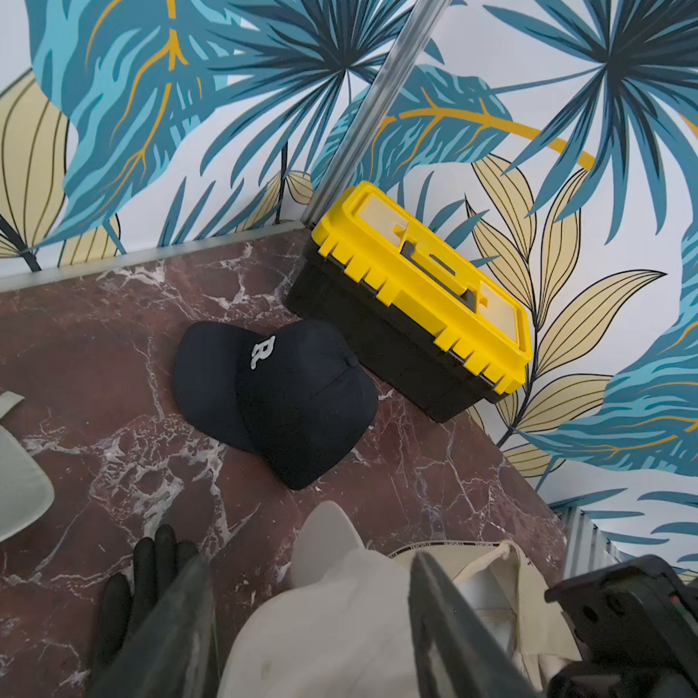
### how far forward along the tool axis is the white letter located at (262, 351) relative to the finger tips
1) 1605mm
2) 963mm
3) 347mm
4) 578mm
3

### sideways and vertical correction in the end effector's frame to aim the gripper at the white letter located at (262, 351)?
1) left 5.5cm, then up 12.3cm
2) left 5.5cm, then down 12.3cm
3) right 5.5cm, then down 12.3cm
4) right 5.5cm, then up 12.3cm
2

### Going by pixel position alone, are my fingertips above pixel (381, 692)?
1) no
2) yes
2

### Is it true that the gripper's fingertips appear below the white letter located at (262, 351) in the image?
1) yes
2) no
1

